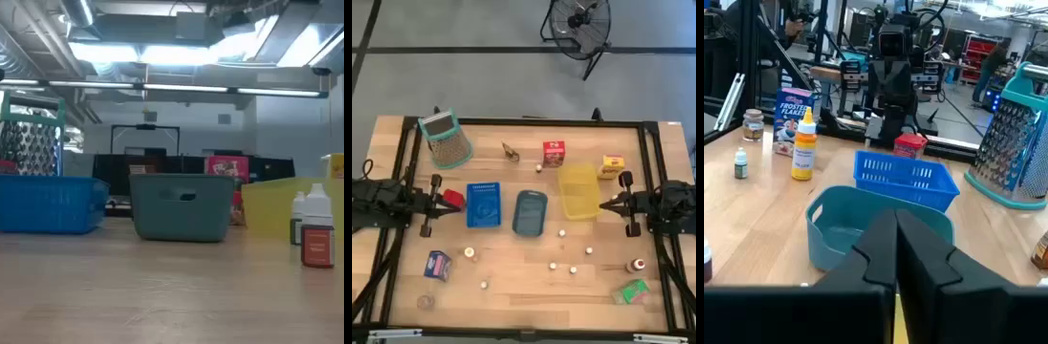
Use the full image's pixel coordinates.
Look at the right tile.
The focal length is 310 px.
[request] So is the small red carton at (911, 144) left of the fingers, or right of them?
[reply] right
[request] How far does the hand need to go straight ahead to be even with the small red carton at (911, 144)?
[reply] 16.6 inches
